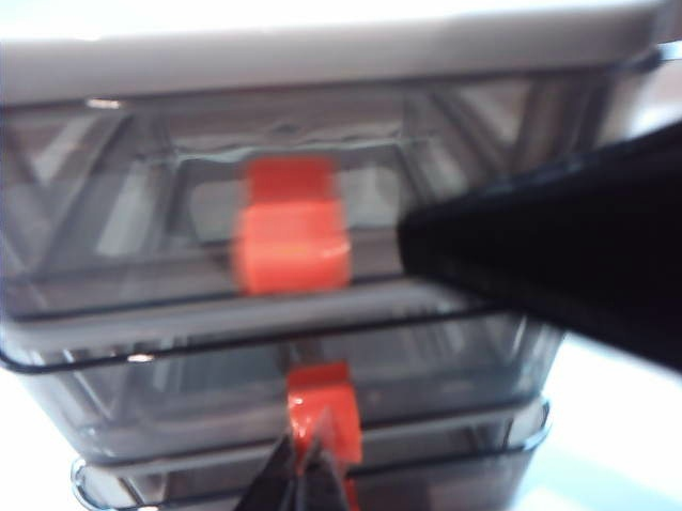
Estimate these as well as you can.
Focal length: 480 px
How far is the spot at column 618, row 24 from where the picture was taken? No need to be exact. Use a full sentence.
Measured from the camera, the spot at column 618, row 24 is 0.08 m away.
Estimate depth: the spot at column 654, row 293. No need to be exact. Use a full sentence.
From where the picture was taken, the spot at column 654, row 293 is about 0.06 m away.
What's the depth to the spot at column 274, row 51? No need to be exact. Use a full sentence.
The depth of the spot at column 274, row 51 is 0.08 m.
